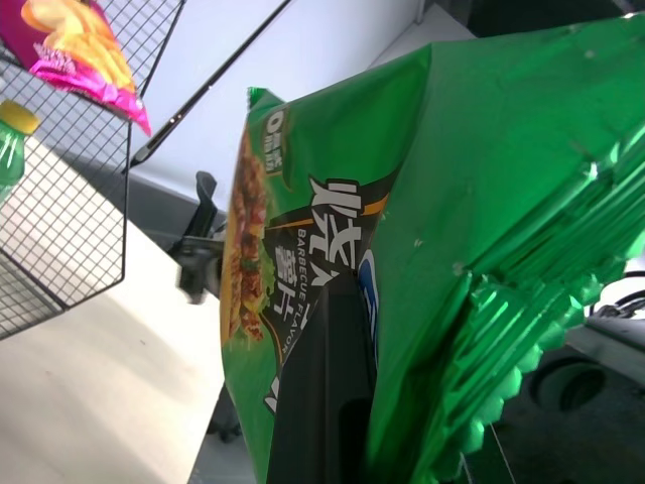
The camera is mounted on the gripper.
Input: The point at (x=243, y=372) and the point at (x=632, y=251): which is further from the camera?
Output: the point at (x=243, y=372)
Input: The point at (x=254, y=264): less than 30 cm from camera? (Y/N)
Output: Y
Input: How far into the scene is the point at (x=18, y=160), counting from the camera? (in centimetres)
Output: 33.8 cm
